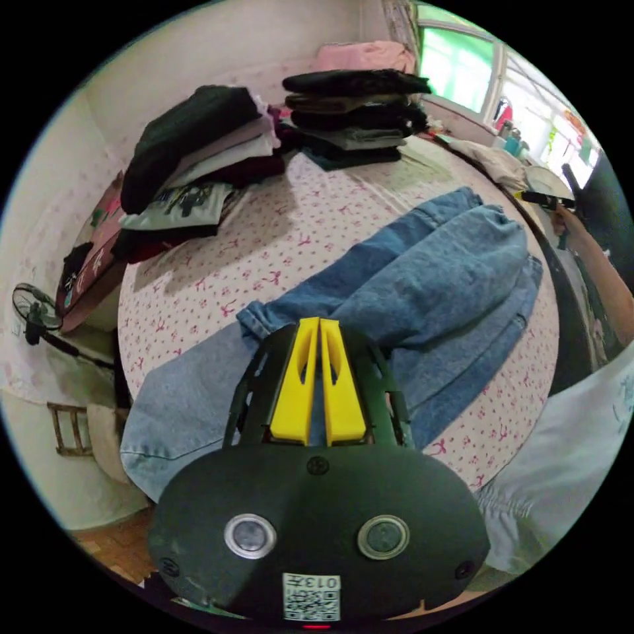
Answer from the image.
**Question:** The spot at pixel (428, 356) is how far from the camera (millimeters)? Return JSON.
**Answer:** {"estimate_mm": 219}

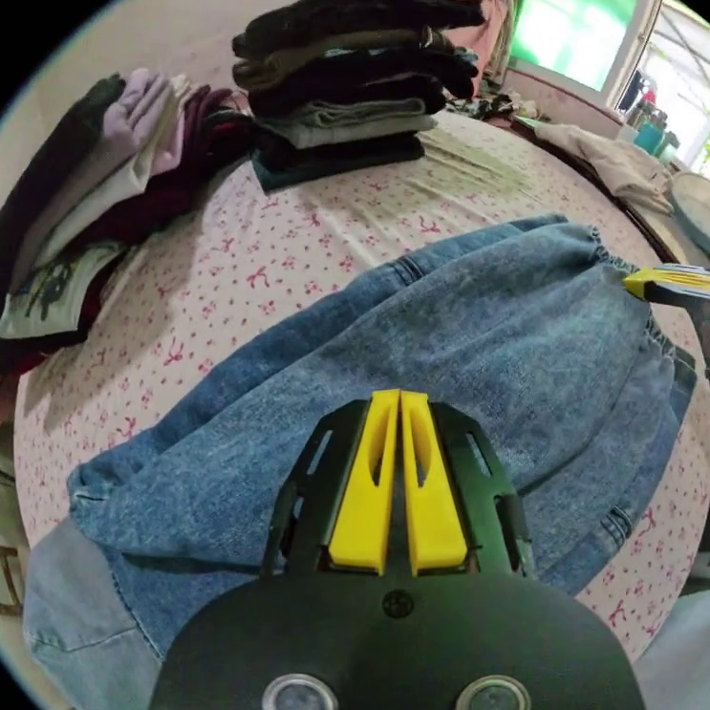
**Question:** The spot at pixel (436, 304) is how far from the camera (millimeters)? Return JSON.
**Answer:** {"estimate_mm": 200}

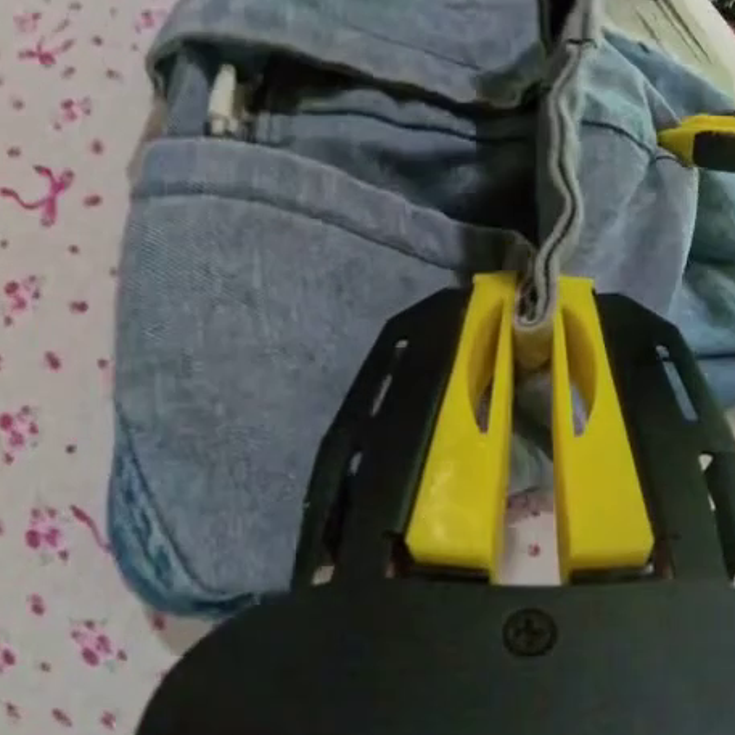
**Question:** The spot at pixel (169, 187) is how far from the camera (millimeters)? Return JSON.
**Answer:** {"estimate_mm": 133}

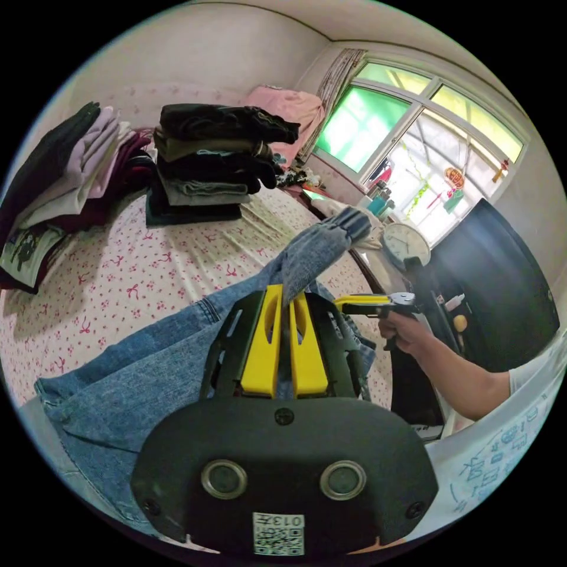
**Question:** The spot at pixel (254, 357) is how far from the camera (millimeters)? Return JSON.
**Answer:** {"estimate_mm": 71}

